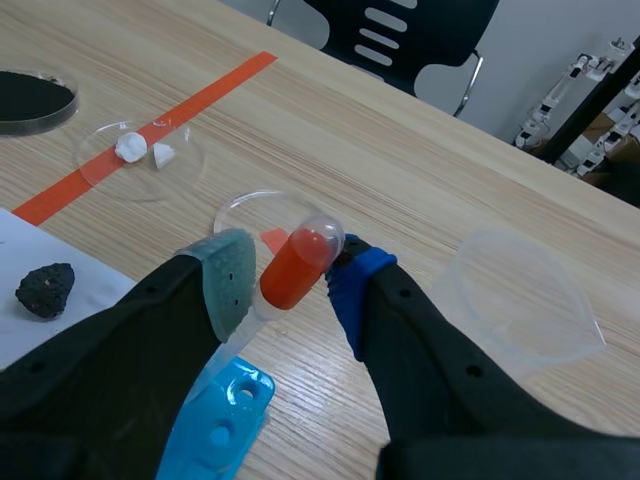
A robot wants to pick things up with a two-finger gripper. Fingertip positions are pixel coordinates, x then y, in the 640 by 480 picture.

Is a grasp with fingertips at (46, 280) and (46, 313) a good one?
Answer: No

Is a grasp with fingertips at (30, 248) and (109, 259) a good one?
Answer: No

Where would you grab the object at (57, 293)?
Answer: [[5, 288], [91, 300]]

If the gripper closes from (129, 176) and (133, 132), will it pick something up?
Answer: Yes

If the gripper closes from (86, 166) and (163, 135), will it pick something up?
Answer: Yes

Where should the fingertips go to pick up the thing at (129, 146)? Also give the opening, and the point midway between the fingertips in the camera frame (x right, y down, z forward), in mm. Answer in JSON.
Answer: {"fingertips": [[132, 180], [135, 128]], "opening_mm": 59, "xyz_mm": [-147, -65, 298]}

